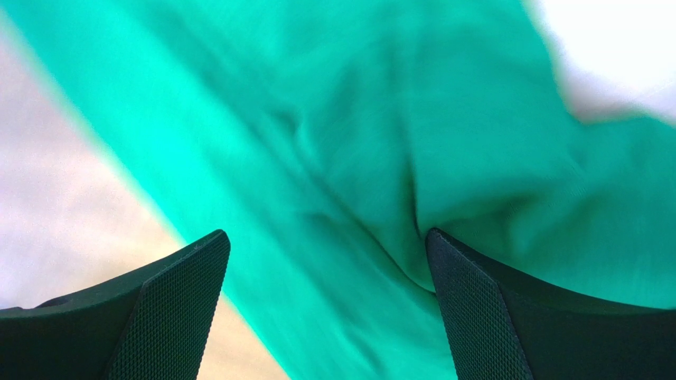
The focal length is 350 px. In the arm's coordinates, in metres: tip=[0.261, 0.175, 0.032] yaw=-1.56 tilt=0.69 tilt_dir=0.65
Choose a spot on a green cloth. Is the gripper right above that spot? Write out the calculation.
Green cloth: at (327, 125)
Going straight down, the gripper lands at: (347, 220)
Error right in the picture ≈ -0.010 m
Error up in the picture ≈ 0.045 m
Picture right, in the arm's axes = (cos(yaw), sin(yaw)) = (cos(-1.56), sin(-1.56)) = (0.011, -1.000)
Picture up, in the arm's axes = (-sin(yaw), cos(yaw)) = (1.000, 0.011)
Move = error right × picture right + error up × picture up = -0.010 × (0.011, -1.000) + 0.045 × (1.000, 0.011) = (0.045, 0.010) m
New position = tip + move = (0.261, 0.175) + (0.045, 0.010) = (0.306, 0.185) m
Distance to move = √(0.045² + 0.010²) = 0.046 m
Lined up (within 0.02 m)? 0.046 ≥ 0.02, so no
